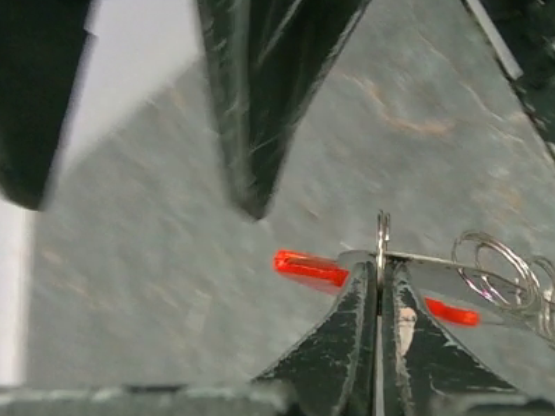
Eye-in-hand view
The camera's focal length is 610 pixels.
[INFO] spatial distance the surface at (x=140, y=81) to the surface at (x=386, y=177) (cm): 49
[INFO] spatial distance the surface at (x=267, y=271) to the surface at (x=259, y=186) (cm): 45
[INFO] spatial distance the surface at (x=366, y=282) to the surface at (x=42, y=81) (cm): 12
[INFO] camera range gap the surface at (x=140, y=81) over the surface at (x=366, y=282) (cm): 78
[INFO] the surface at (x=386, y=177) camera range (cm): 54
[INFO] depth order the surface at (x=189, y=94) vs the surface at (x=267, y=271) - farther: surface at (x=189, y=94)
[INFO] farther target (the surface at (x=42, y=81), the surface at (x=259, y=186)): surface at (x=42, y=81)
